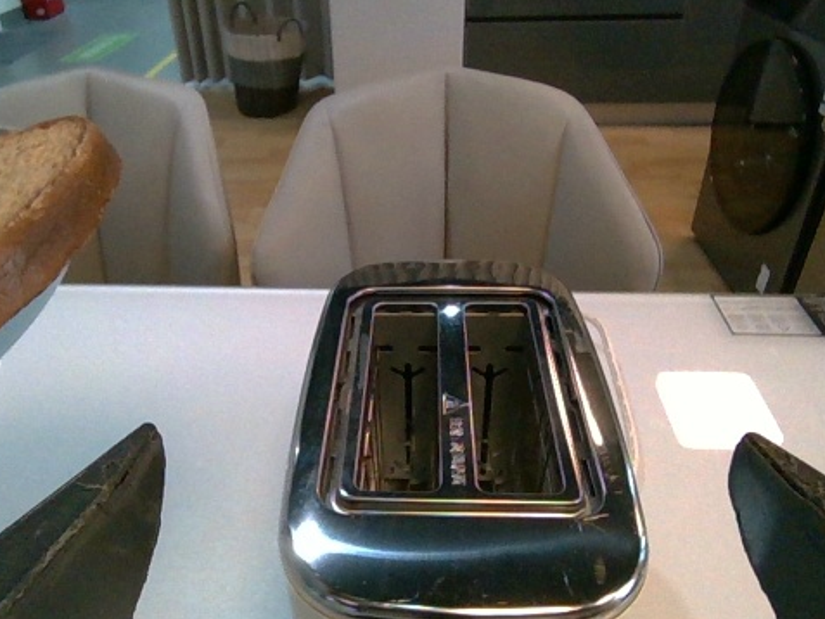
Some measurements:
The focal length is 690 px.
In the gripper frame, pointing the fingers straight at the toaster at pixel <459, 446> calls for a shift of 2 cm right and 14 cm down.
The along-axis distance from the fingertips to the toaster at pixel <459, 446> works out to 16 cm.
